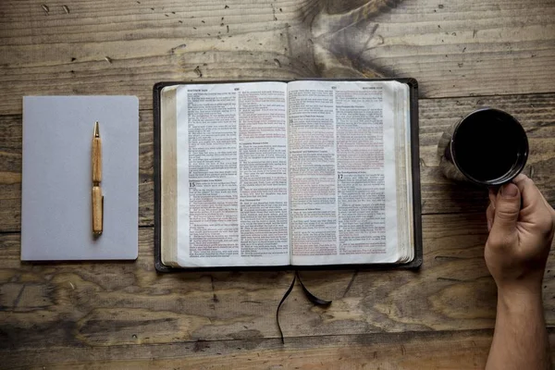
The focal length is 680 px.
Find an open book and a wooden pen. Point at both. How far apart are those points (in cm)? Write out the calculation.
Open book: at (286, 174), depth ≈ 85.6 cm
Wooden pen: at (97, 182), depth ≈ 85.3 cm
Gap across the image ≈ 23.7 cm
Depth gap = 85.6 - 85.3 = 0.3 cm
Total distance = sqrt(gap across the image^2 + depth gap^2) = sqrt(23.7^2 + 0.3^2) = 23.7 cm
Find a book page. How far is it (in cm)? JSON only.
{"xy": [343, 172], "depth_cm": 85.8}
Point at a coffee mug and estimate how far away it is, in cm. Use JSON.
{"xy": [484, 148], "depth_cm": 80.0}
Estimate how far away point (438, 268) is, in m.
0.861
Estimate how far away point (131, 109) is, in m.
0.863
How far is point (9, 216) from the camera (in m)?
0.862
